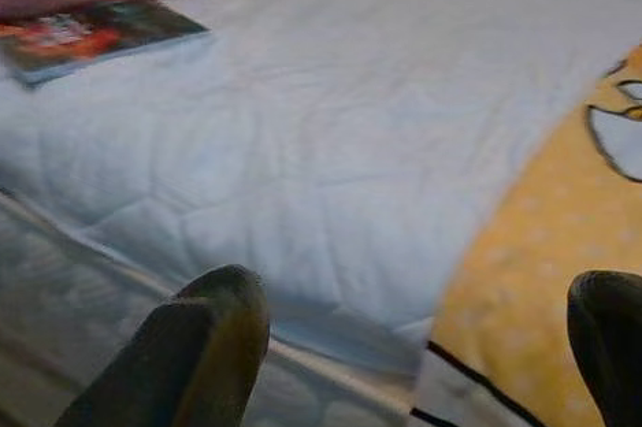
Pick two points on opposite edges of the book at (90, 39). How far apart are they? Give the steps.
True size ≈ 20.0 cm
Endpoints: (1, 55), (193, 21)
Size in pixels = sqrt((193 - 1)^2 + (55 - 21)^2) = 195 px
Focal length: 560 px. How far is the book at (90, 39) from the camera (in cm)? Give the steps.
Depth = focal length * true size / size in pixels = 560 * 20.0 / 195 = 57.4 cm
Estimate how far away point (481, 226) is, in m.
0.357
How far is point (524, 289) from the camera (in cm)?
31.5
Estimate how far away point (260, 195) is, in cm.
39.3
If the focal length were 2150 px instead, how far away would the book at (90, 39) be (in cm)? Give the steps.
Depth = focal length * true size / size in pixels = 2150 * 20.0 / 195 = 220.5 cm
